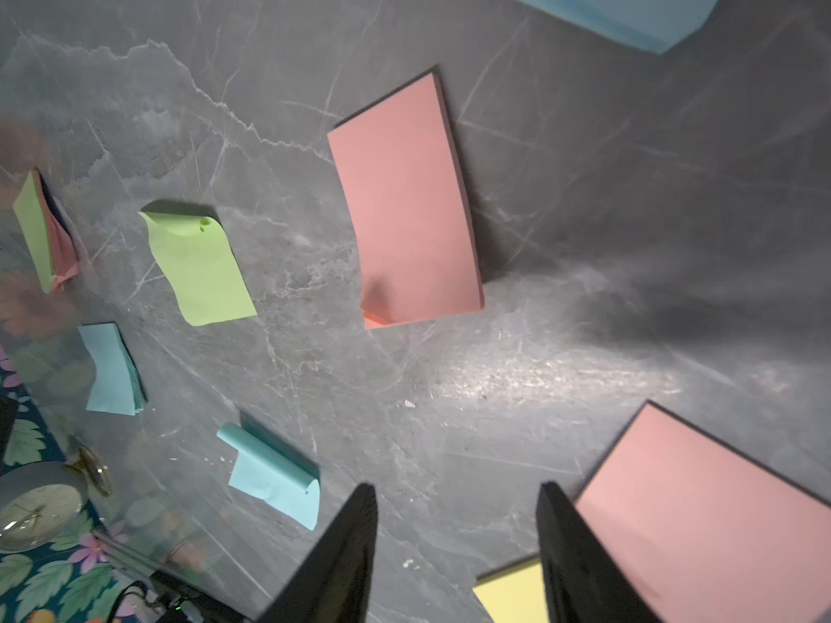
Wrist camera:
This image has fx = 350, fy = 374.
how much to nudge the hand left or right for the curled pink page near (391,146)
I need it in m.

Left 0.02 meters.

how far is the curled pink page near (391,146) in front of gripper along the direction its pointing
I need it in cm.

8 centimeters.

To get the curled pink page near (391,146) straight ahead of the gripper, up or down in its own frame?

Up.

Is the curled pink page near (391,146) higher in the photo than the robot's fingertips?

Yes.

